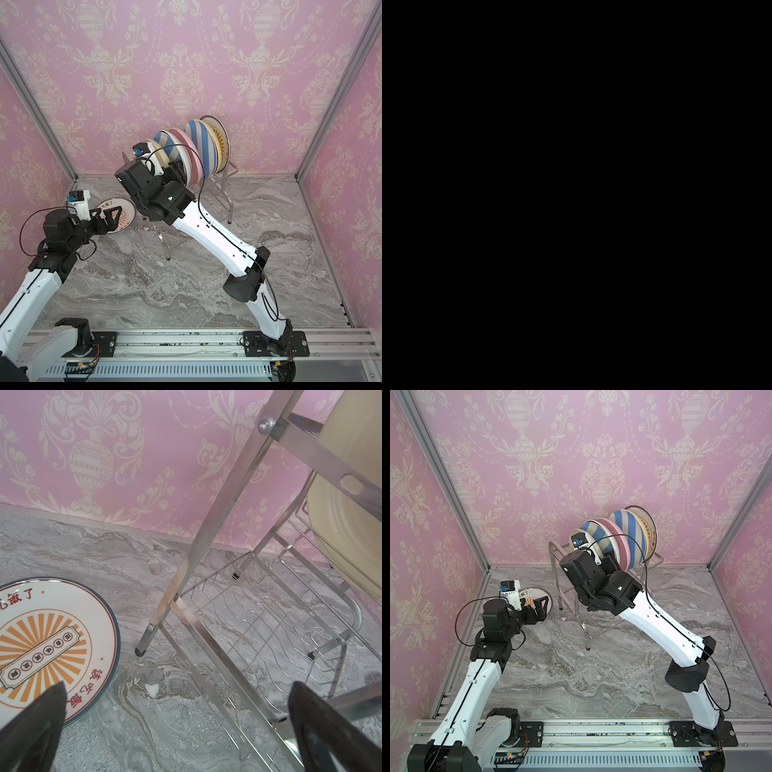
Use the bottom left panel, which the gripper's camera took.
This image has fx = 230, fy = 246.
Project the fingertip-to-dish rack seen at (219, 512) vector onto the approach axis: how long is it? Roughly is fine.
Still 122 millimeters.
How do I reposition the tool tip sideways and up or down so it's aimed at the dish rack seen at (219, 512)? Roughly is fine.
Go 34 millimeters right and 39 millimeters up.
